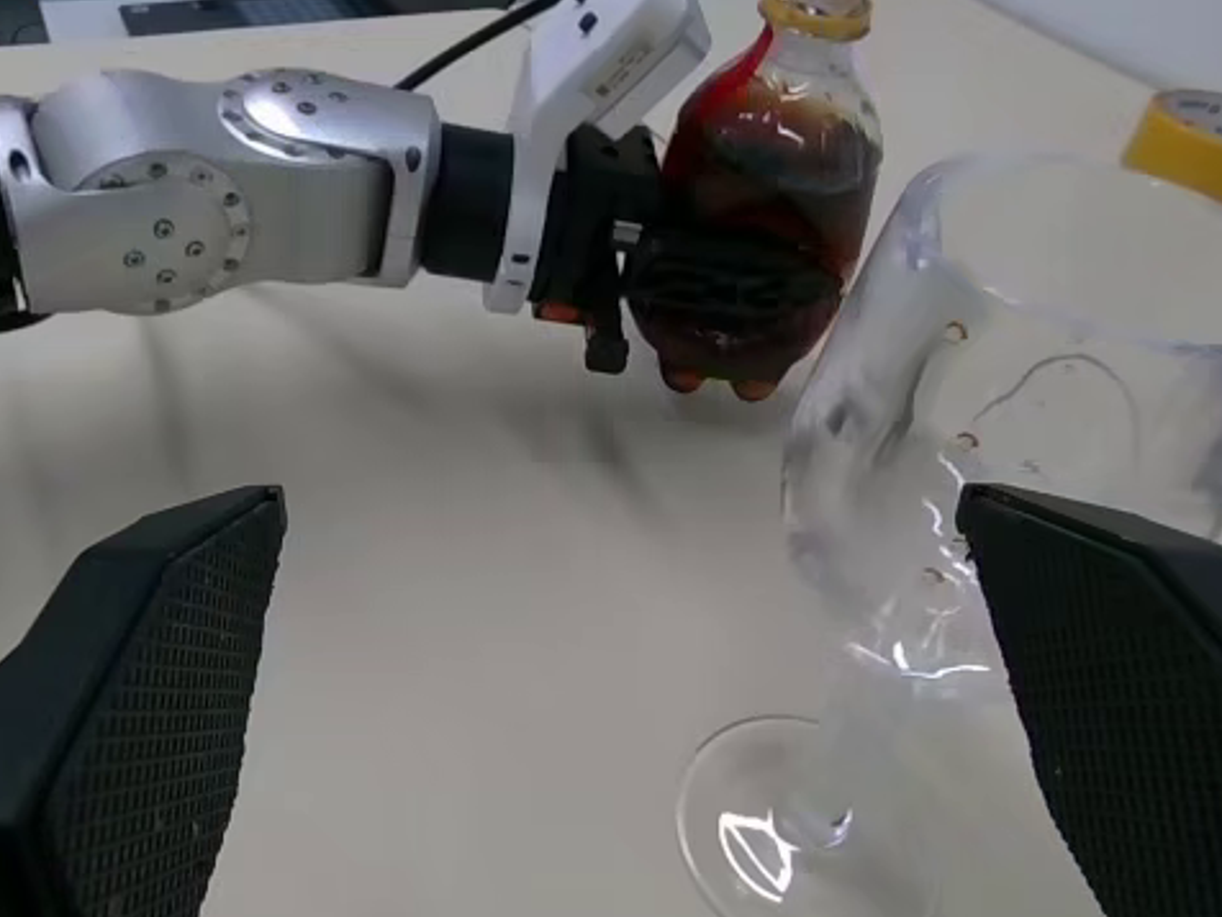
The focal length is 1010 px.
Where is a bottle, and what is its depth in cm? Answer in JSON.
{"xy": [774, 150], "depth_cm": 31.2}
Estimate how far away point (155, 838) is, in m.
0.069
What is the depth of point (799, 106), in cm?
30.7
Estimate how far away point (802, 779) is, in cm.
27.7
